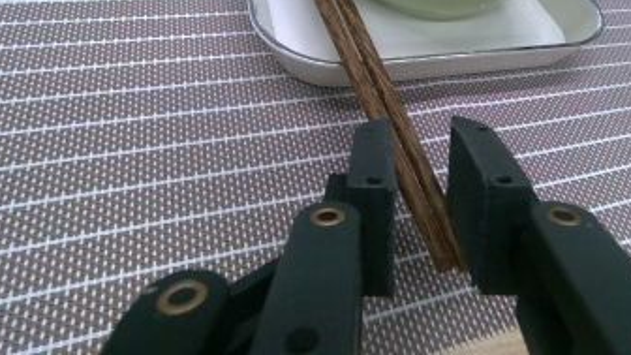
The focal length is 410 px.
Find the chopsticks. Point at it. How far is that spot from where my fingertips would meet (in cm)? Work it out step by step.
Where the fingertips would meet: pixel (412, 156), depth ≈ 11.4 cm
Chopsticks: pixel (355, 46), depth ≈ 13.7 cm
Forward = object depth - fingertip depth = 13.7 - 11.4 = 2.3 cm
Right of the fingertips ≈ -1.7 cm
Down from the fingertips ≈ -3.6 cm
Total distance = √(forward² + right² + down²) = √(2.3² + (-1.7)² + (-3.6)²) = 4.6 cm
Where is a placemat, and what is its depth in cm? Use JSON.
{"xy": [121, 92], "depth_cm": 13.6}
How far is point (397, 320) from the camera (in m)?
0.11
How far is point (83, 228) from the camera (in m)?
0.11
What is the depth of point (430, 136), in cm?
14.7
